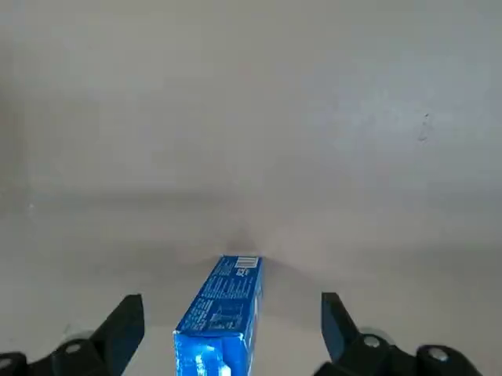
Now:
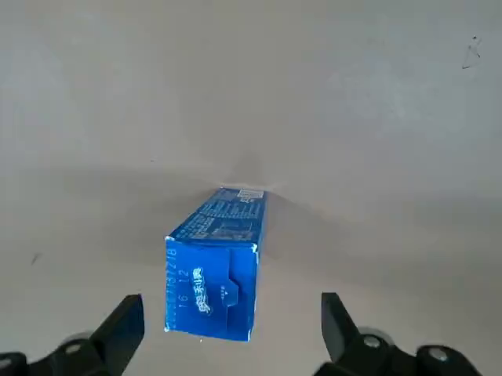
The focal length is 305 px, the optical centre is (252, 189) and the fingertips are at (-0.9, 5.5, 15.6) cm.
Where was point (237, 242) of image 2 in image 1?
[228, 331]
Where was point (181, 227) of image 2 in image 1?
[186, 316]
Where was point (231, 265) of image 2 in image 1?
[224, 352]
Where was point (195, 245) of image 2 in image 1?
[195, 337]
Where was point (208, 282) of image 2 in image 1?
[207, 365]
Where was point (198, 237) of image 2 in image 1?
[198, 328]
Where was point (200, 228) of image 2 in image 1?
[201, 314]
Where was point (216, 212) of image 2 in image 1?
[215, 292]
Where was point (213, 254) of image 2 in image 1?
[210, 343]
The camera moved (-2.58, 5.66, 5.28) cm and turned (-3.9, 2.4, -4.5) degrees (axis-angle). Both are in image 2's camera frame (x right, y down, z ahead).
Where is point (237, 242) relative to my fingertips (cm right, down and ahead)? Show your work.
Match in image 1: (228, 331)
Lens distortion: small
Corrected for the turn = (228, 331) rotated by (3.9, -2.4, 4.5) degrees = (206, 304)
Disparity in y = 304 - 242 = 62 px
Pixels from centre = 304 - 189 = 115 px
Depth = (focal length * move down - pixels from centre * move ahead) / disparity = (305 * 5.66 - 115 * 5.28) / 62 = (1726.3 - 607.2) / 62 = 1119.1 / 62 = 18.0 cm
Right of the camera = (x - centre x) * depth / focal length = (237 - 252) * 18.0 / 305 = -0.9 cm
Down from the camera = (y - centre y) * depth / focal length = (242 - 189) * 18.0 / 305 = 3.1 cm
From the fingertips = (right, down, depth) - fingertips = (-0.9, 3.1, 18.0) - (-0.9, 5.5, 15.6) = (0.0, -2.4, 2.4) cm
Between the fingers? no
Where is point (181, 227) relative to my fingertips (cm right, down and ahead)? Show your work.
Match in image 1: (186, 316)
Lens distortion: small
Corrected for the turn = (186, 316) rotated by (3.9, -2.4, 4.5) degrees = (165, 288)
Disparity in y = 288 - 227 = 61 px
Pixels from centre = 288 - 189 = 99 px
Depth = (focal length * move down - pixels from centre * move ahead) / disparity = (305 * 5.66 - 99 * 5.28) / 61 = (1726.3 - 522.72) / 61 = 1203.58 / 61 = 19.7 cm
Right of the camera = (x - centre x) * depth / focal length = (181 - 252) * 19.7 / 305 = -4.6 cm
Down from the camera = (y - centre y) * depth / focal length = (227 - 189) * 19.7 / 305 = 2.5 cm
From the fingertips = (right, down, depth) - fingertips = (-4.6, 2.5, 19.7) - (-0.9, 5.5, 15.6) = (-3.7, -3.0, 4.1) cm
Between the fingers? no
